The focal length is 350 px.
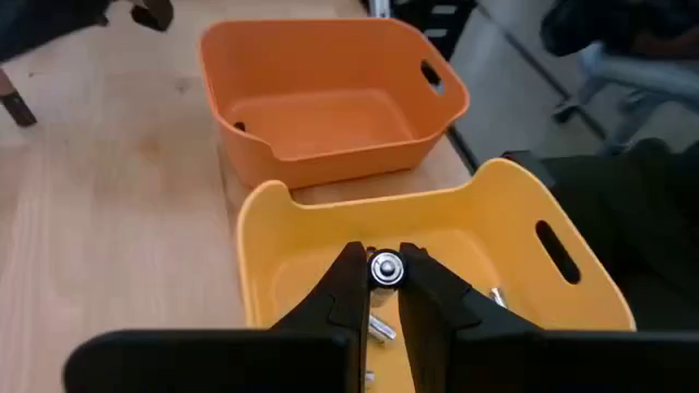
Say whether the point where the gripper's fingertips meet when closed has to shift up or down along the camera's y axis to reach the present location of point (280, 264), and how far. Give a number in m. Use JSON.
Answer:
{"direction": "down", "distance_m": 0.028}

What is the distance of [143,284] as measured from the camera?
0.241 metres

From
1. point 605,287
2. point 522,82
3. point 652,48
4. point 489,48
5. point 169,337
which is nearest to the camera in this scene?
point 169,337

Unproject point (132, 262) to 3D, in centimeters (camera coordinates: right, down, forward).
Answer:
(-15.5, 4.4, 24.8)

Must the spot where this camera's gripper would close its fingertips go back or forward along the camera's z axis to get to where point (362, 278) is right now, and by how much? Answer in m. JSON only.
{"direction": "back", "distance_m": 0.030}

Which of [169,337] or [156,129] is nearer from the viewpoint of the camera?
[169,337]

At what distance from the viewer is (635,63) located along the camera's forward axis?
27.55 inches

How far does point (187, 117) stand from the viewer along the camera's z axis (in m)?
0.341

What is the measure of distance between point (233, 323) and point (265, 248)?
0.056 metres

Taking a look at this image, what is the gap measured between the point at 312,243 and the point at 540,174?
0.209 metres

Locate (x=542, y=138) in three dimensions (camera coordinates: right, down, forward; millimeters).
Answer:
(892, -291, 1649)

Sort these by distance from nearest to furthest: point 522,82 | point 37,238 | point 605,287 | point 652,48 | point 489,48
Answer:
point 605,287, point 37,238, point 652,48, point 522,82, point 489,48

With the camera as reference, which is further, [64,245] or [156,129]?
[156,129]

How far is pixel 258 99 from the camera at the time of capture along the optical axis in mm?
359

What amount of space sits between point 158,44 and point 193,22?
6.3 cm

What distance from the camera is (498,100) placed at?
176.9 centimetres

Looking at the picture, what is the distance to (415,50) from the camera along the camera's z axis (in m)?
0.344

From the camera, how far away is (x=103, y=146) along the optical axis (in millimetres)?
302

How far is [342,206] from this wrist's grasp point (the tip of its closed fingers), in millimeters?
136

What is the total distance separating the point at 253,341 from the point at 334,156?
0.241 m

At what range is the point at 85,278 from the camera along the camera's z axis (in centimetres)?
23.6

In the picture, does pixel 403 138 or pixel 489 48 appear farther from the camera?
pixel 489 48

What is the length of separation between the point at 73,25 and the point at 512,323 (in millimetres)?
331

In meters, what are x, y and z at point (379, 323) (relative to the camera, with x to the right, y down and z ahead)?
(0.018, 0.083, 0.238)

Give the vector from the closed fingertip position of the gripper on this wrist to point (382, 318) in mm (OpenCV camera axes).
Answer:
(12, 65, 143)

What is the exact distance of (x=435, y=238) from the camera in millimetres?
296

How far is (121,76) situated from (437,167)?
0.335 metres
